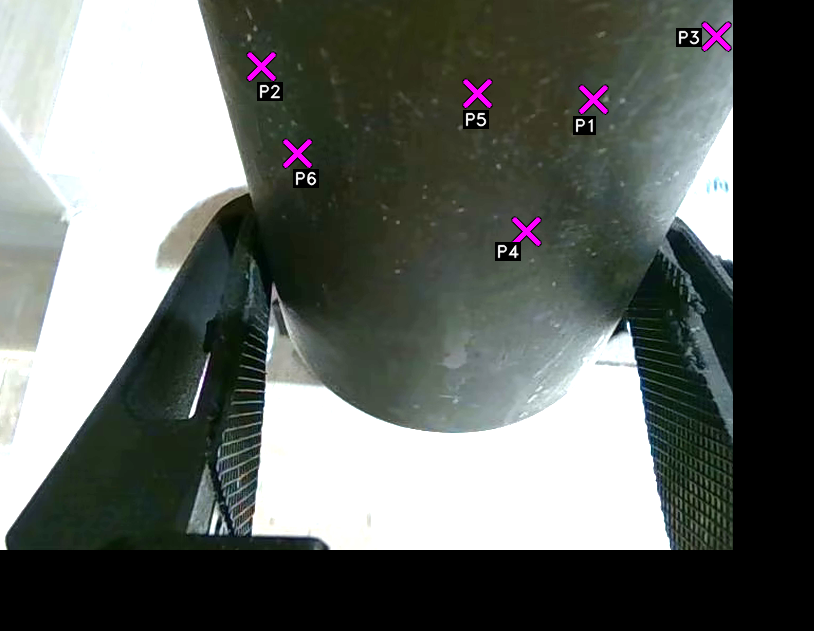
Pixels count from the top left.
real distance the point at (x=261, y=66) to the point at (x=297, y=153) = 1.3 centimetres
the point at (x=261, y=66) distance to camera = 8.0 centimetres
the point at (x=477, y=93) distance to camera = 7.0 centimetres
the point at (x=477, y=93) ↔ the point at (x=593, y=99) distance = 1.3 centimetres
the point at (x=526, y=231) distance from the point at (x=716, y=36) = 3.2 centimetres
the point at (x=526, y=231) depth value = 8.9 centimetres
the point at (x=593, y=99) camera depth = 7.1 centimetres
